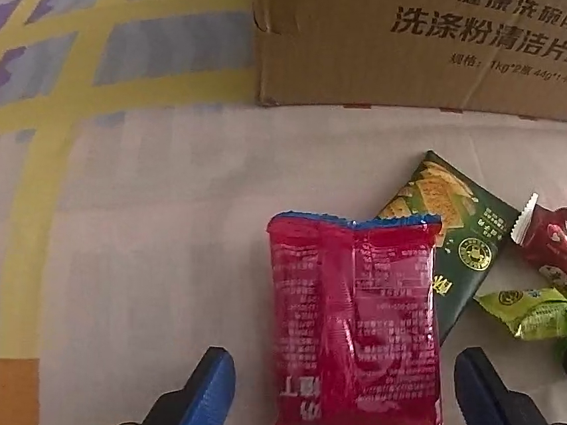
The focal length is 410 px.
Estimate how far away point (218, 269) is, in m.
0.140
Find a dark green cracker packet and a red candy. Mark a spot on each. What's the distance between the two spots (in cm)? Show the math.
Dark green cracker packet: at (477, 221), depth ~ 15.4 cm
Red candy: at (355, 353), depth ~ 11.2 cm
Difference across the image ~ 6.3 cm
Depth difference = 15.4 - 11.2 = 4.2 cm
Total distance = sqrt(difference across the image**2 + depth difference**2) = sqrt(6.3**2 + 4.2**2) = 7.6 cm
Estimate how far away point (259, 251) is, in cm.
14.5
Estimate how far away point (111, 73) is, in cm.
17.5
